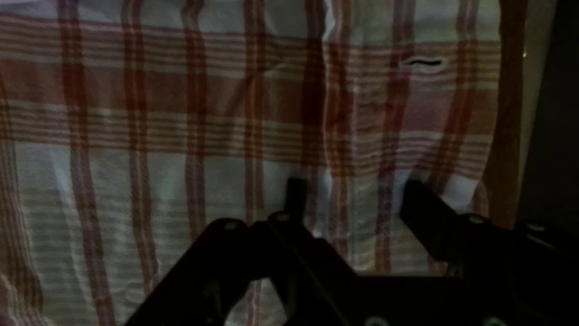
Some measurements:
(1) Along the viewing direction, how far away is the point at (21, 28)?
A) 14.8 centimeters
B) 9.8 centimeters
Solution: A
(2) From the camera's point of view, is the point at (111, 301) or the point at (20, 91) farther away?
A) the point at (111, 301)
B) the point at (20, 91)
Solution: A
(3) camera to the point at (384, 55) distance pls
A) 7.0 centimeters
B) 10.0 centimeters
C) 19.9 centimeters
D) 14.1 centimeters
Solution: D
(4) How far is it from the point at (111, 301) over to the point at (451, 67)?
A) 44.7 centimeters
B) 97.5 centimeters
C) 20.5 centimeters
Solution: C
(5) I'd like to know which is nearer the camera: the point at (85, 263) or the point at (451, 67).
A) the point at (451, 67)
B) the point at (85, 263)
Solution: A
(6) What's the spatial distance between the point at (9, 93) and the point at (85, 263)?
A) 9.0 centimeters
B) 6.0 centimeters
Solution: A
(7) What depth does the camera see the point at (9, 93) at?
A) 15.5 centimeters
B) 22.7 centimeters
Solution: A
